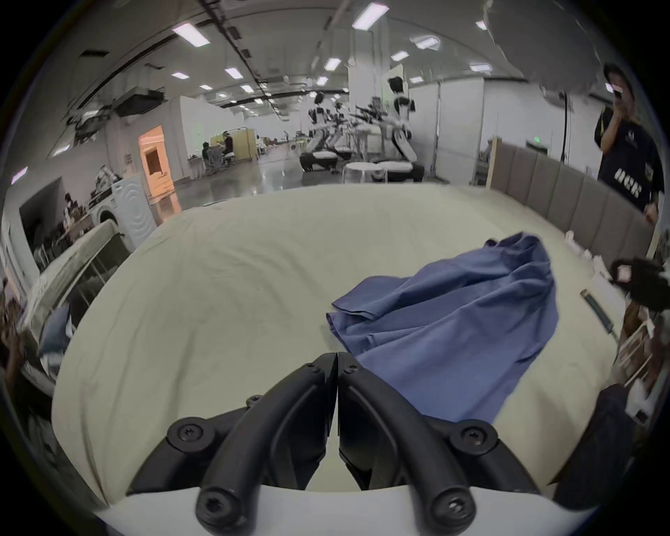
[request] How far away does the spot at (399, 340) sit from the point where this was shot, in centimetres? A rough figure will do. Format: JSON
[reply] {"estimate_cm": 18}
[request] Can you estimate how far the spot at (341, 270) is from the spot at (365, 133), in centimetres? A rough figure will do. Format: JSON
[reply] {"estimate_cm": 384}
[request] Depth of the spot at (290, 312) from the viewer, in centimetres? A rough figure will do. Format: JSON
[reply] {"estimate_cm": 28}
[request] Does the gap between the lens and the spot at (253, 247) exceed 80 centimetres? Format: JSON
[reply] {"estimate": false}
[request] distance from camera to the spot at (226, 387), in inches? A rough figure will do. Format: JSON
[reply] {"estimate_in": 7}
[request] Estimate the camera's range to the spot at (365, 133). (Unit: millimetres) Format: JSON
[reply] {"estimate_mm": 3166}
